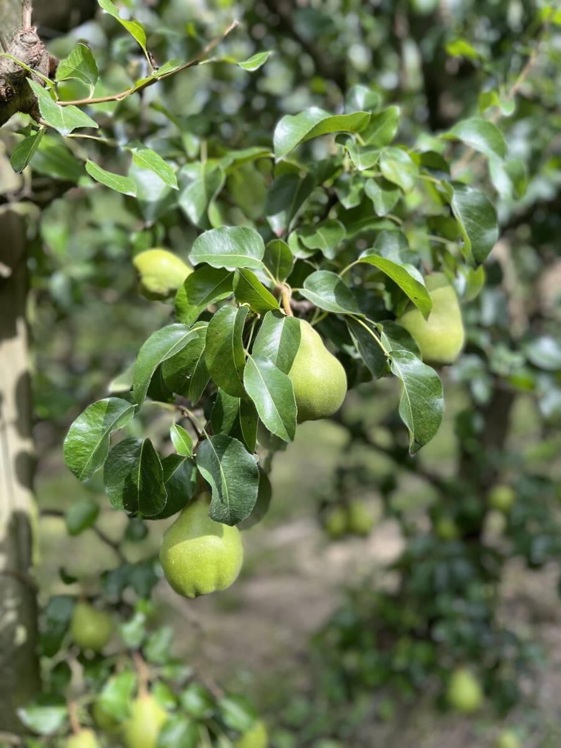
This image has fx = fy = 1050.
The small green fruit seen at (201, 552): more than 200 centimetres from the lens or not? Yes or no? no
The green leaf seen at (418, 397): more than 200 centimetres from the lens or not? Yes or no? no
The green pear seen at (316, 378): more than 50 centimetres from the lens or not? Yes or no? yes
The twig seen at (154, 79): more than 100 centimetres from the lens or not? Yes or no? no
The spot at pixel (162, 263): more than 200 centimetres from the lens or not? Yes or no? no
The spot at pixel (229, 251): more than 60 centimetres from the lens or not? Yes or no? yes
